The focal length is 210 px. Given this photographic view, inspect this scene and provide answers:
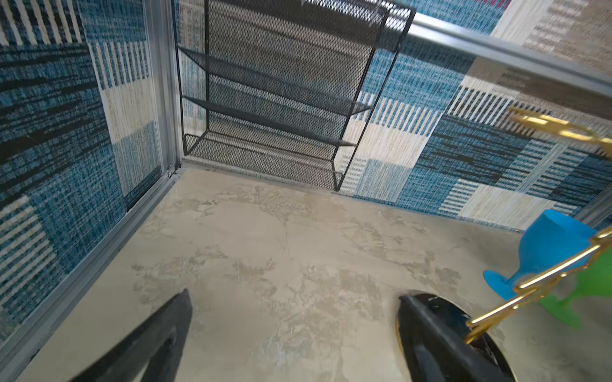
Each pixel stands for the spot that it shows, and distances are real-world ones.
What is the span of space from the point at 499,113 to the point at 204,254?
71.2 cm

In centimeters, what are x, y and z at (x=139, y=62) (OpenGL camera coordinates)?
(-29.1, 21.5, -40.3)

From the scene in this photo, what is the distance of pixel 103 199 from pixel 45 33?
234 millimetres

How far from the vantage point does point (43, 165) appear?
267mm

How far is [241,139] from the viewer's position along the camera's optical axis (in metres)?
0.521

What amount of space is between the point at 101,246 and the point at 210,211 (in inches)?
7.03

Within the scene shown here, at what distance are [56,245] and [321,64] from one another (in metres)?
0.526

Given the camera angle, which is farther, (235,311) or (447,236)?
(447,236)

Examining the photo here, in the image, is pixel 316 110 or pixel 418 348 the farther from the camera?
pixel 316 110

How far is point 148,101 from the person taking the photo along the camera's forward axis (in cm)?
45.4

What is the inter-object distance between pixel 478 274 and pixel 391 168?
0.289 m

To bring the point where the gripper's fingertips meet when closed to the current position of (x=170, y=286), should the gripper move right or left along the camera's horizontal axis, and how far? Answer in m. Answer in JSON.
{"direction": "left", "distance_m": 0.175}

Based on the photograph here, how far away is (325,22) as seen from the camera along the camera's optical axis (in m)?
0.395

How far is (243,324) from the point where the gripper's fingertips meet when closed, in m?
0.240

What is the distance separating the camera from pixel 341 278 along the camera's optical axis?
0.381 m

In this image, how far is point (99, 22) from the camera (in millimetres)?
310

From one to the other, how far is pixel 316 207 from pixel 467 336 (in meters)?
0.328

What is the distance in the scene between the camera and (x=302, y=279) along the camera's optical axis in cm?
36.0

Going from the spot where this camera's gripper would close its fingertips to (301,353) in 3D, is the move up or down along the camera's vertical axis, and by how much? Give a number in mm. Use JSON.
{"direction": "down", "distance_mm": 154}

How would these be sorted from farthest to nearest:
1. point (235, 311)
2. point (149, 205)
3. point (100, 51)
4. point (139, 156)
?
1. point (139, 156)
2. point (149, 205)
3. point (100, 51)
4. point (235, 311)

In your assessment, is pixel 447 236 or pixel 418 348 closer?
pixel 418 348

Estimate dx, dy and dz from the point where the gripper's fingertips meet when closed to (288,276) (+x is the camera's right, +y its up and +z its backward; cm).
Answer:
(-0.8, -9.3, -26.5)

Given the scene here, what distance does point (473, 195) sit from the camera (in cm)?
63.3

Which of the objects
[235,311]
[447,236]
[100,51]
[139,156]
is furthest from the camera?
[447,236]

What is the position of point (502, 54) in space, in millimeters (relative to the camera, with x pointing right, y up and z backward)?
(397, 231, -407)

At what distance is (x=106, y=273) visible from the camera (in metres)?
0.300

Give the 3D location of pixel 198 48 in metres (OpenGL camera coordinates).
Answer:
(-0.199, 0.266, -0.448)
